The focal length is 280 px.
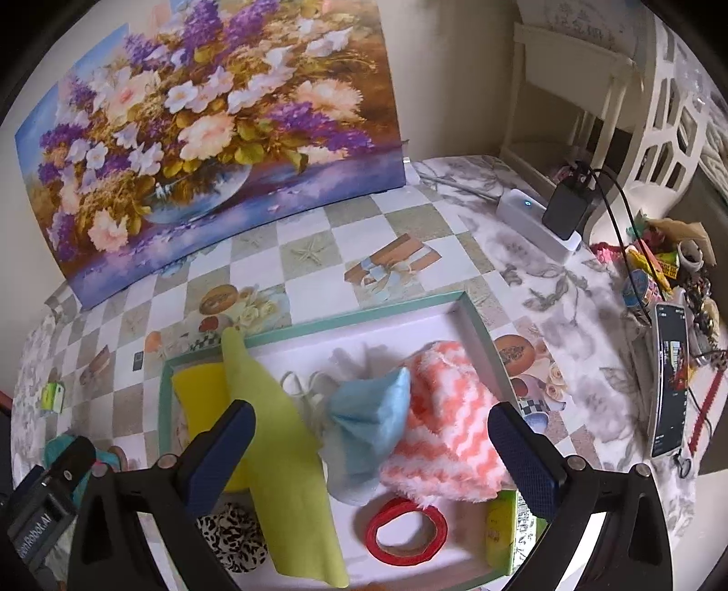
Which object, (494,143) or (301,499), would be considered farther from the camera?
(494,143)

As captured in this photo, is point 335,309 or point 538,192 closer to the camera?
point 335,309

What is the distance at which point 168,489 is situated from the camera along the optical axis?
0.166ft

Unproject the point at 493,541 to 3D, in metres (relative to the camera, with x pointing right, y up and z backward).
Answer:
(0.085, -0.150, -0.131)

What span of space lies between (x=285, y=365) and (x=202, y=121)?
0.999 ft

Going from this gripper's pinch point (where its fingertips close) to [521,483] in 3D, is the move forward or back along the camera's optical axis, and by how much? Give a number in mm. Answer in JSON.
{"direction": "back", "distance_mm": 58}

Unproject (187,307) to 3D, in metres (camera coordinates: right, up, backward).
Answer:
(-0.215, 0.015, -0.282)

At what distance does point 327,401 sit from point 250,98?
339mm

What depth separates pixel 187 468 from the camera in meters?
0.06

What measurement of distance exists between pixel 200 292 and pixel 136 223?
0.16 metres

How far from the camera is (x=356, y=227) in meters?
0.32

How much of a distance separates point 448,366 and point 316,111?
31.6cm

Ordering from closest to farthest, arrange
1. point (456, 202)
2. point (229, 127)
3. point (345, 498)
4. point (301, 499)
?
point (345, 498)
point (301, 499)
point (229, 127)
point (456, 202)

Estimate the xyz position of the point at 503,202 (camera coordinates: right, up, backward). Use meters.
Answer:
(0.170, 0.148, -0.301)

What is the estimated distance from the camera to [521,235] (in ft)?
0.99

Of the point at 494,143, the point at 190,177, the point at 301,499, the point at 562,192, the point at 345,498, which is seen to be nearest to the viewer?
the point at 345,498

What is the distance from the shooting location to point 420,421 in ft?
0.51

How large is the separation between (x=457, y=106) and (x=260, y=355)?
0.48 metres

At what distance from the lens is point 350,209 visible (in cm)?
33.8

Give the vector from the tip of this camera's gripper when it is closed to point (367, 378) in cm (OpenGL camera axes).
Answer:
(-0.2, -1.1, -9.7)

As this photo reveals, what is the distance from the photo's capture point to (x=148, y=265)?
1.026ft

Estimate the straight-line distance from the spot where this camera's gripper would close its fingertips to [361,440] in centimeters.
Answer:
2.6

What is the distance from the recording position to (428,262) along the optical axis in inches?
11.25

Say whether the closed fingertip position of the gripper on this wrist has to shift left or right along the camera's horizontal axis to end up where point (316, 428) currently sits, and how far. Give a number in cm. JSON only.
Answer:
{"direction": "left", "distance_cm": 4.1}

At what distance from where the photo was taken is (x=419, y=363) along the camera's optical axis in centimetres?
17.0

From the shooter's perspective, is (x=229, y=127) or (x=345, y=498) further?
(x=229, y=127)

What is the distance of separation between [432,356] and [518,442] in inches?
3.63
